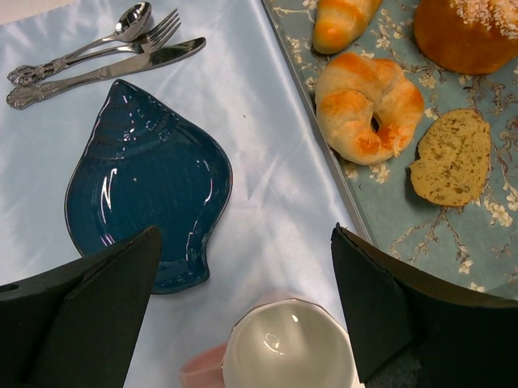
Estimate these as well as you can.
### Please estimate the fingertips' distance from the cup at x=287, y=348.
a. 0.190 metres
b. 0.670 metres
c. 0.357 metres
a. 0.190 metres

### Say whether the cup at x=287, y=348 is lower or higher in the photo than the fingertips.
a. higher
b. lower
b. lower

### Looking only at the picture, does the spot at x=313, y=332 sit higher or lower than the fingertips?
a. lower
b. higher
a. lower

